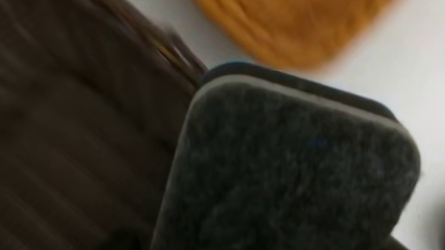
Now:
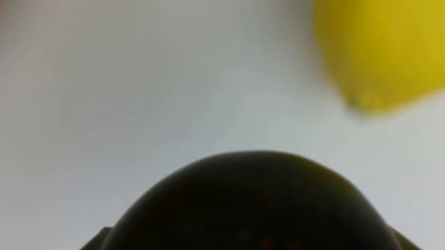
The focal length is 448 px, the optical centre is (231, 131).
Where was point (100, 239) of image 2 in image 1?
on the gripper
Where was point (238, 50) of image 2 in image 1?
out of view
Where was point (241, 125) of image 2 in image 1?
out of view
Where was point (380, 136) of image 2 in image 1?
out of view
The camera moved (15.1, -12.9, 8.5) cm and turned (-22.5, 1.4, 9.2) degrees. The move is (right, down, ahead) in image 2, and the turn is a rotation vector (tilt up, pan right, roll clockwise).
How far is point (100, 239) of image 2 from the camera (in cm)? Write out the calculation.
Match in image 1: it moves with the camera, so can't triangulate
Depth ≈ 11.1 cm
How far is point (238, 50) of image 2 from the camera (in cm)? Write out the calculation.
Match in image 1: out of view, so can't triangulate
Depth ≈ 19.4 cm
